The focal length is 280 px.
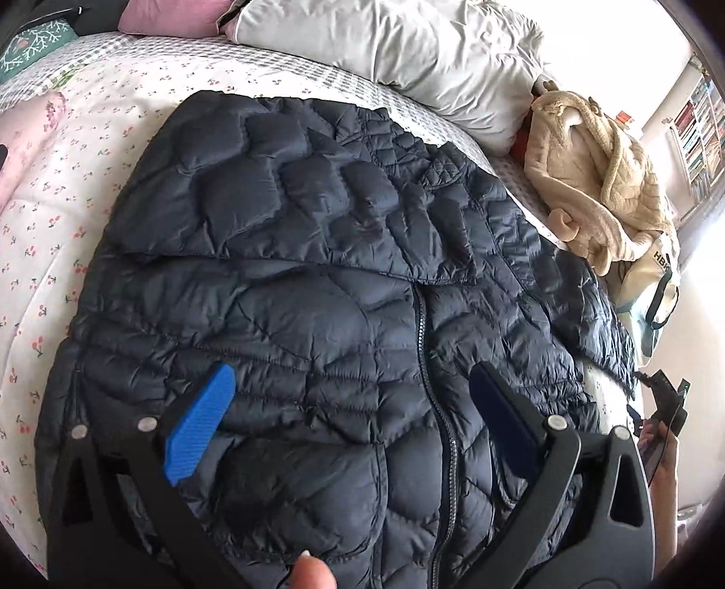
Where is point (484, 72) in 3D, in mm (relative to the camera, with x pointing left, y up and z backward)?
(-304, 535, -468)

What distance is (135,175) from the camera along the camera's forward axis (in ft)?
0.490

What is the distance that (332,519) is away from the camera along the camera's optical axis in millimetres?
115

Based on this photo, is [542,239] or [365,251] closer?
[365,251]

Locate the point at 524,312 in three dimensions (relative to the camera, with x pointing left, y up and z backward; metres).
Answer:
(-0.203, -0.022, -0.308)

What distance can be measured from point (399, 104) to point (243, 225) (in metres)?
0.491

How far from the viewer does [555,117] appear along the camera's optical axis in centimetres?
44.3

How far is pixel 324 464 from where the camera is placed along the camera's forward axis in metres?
0.136

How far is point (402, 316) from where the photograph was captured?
9.02 inches

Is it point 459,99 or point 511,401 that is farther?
point 459,99

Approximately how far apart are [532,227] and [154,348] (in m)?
0.485

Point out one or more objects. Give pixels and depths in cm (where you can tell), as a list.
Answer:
- dark navy quilted puffer jacket (326, 281): 20.6 cm
- beige fleece garment (603, 190)
- pink cushion (176, 17)
- white pillow (407, 48)
- floral cherry-print sheet (52, 217)

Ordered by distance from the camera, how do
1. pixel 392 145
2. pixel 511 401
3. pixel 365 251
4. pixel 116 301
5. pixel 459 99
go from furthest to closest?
pixel 459 99
pixel 392 145
pixel 365 251
pixel 116 301
pixel 511 401

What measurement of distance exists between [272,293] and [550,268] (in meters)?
0.396

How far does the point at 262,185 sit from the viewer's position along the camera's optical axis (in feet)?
0.651

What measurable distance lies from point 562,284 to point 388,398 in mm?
347

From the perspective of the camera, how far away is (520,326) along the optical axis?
11.27 inches

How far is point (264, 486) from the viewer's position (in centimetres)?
11.7
